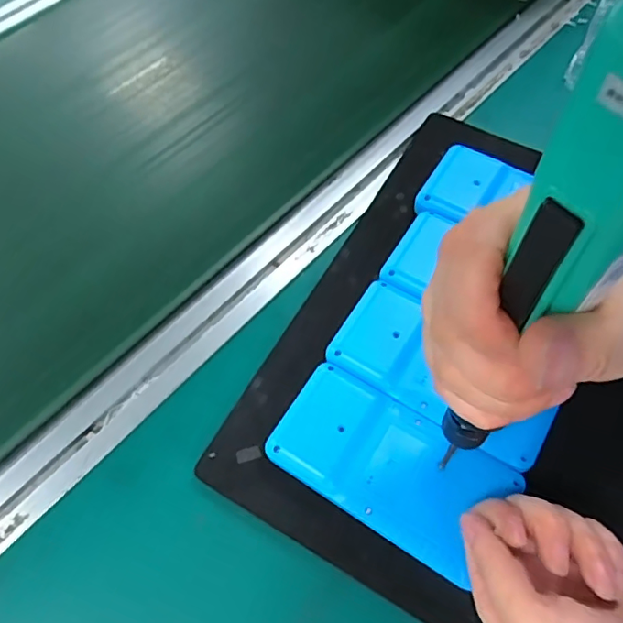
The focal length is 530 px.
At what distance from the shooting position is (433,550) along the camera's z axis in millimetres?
283

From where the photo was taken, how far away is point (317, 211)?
0.425 meters

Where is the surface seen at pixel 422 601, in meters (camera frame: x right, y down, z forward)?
(0.059, 0.155, 0.283)

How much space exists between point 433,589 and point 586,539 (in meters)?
0.084

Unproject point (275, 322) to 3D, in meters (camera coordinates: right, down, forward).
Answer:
(-0.025, 0.008, 0.371)

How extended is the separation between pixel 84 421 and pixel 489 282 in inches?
11.93

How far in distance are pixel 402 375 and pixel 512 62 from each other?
1.164ft

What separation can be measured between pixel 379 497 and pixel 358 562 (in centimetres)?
3.8

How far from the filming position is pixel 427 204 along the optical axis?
38.9 cm

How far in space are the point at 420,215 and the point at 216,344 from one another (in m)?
0.174

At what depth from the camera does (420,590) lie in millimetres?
283

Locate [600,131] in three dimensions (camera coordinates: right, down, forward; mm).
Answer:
(57, -35, 104)

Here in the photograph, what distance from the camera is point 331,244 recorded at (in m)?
0.404

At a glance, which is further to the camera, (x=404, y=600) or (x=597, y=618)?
(x=404, y=600)

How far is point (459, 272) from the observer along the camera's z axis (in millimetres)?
151

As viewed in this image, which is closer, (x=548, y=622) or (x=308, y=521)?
(x=548, y=622)

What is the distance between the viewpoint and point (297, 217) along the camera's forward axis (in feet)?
1.389

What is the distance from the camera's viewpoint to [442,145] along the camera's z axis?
17.54 inches

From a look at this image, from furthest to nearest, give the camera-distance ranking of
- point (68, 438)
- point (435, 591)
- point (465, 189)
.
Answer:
point (465, 189) > point (68, 438) > point (435, 591)

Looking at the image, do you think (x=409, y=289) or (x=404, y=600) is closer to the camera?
(x=404, y=600)

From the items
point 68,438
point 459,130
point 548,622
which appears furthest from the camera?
point 459,130

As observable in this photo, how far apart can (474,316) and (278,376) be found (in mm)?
210

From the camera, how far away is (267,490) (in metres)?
0.310
